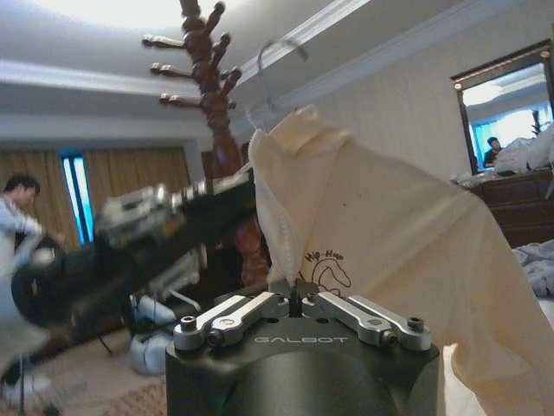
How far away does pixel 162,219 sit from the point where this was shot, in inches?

10.0 inches

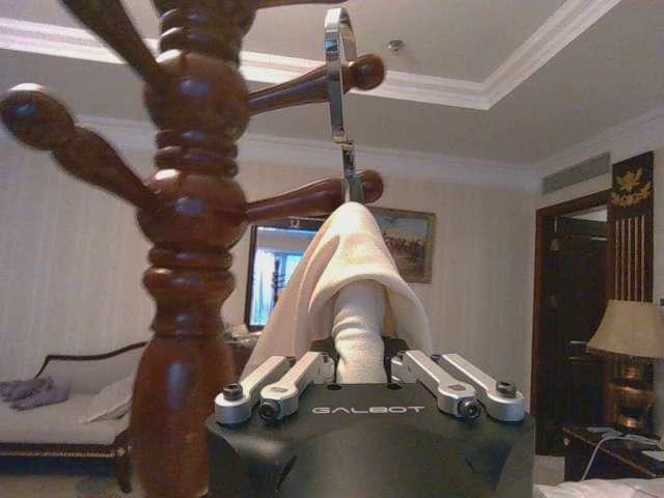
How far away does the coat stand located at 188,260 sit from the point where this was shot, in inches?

12.2 inches

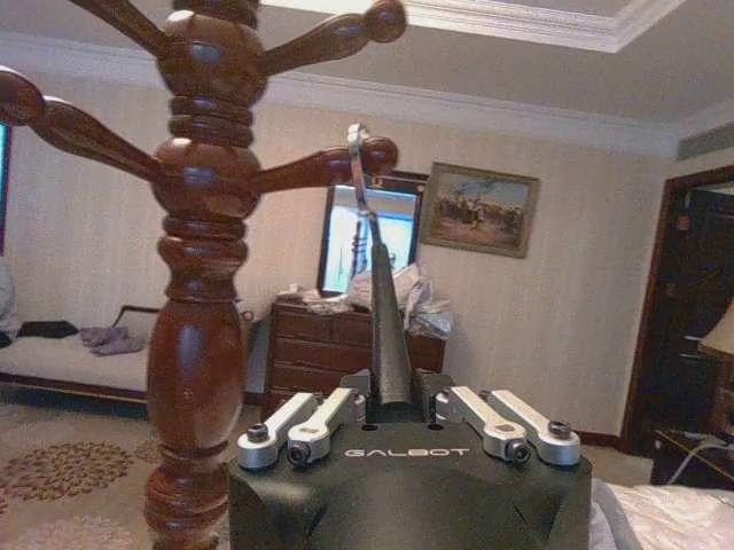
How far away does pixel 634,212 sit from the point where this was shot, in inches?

135.1 inches

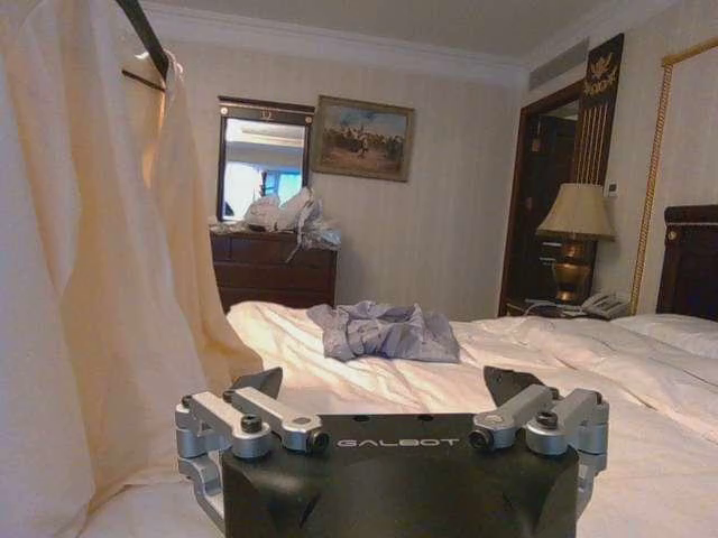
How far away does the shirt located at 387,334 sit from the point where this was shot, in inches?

49.2 inches

